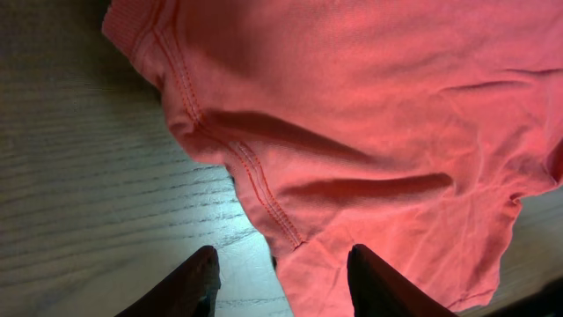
### From fingertips to the coral-red garment located at (x=372, y=108), what's the distance?
Roughly 116 mm.

